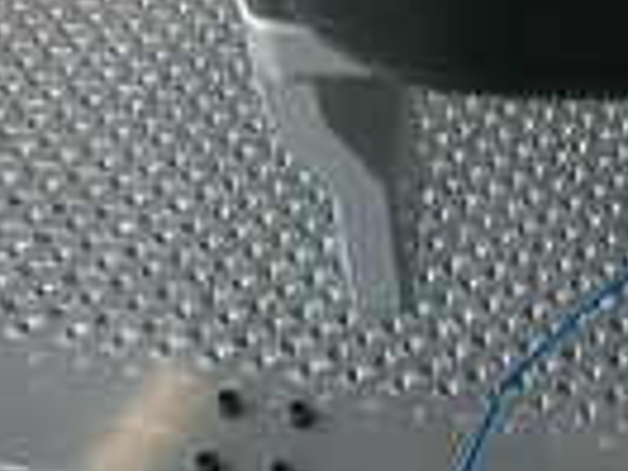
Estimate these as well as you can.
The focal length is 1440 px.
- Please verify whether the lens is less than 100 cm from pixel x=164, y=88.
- Yep.
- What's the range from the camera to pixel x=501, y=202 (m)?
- 0.686 m.
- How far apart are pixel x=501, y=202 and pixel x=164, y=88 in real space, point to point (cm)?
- 18.2 cm.
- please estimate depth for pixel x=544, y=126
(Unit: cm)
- 72.2 cm.
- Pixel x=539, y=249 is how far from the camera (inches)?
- 26.2 in.
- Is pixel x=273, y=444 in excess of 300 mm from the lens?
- Yep.
